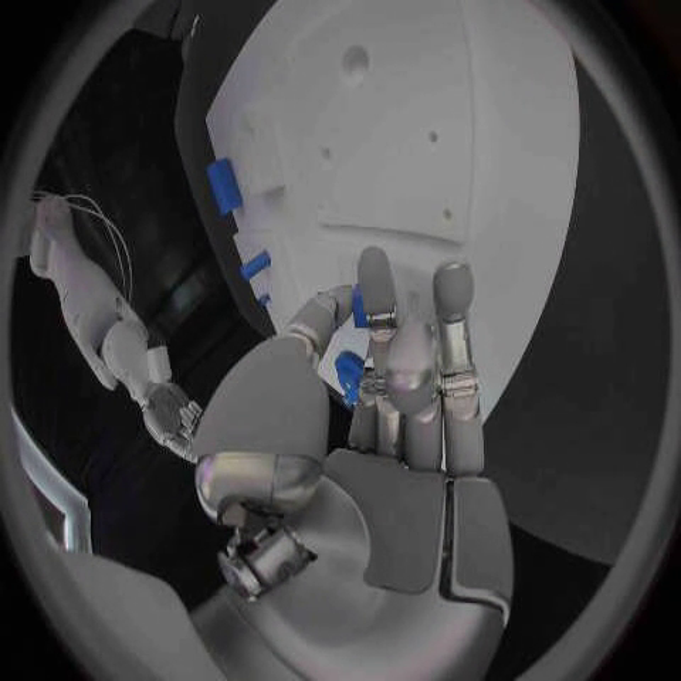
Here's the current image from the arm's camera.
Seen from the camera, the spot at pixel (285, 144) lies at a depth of 12.5 cm.
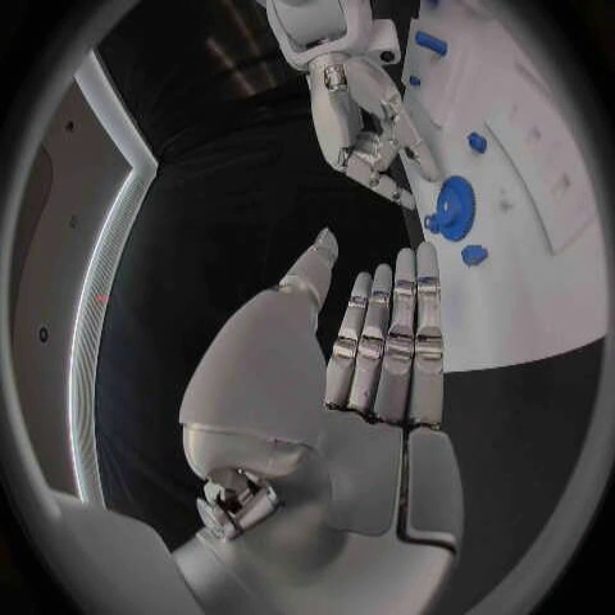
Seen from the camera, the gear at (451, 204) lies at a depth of 14.2 cm.
